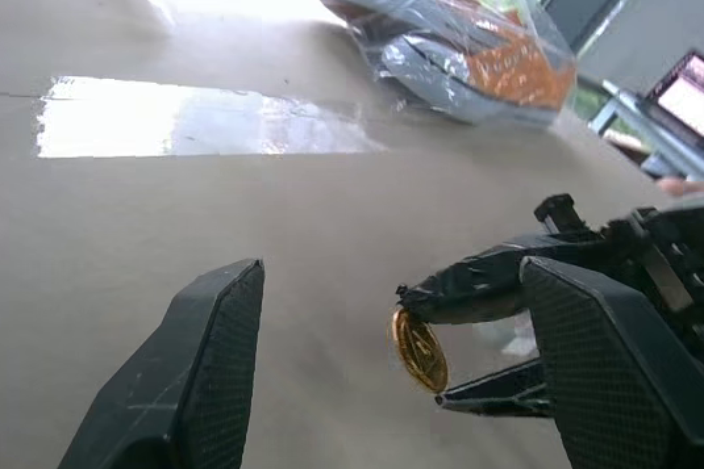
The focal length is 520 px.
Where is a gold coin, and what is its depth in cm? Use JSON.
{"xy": [415, 339], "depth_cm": 13.9}
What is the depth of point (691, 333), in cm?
14.0
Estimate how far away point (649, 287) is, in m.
0.154
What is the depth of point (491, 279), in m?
0.144
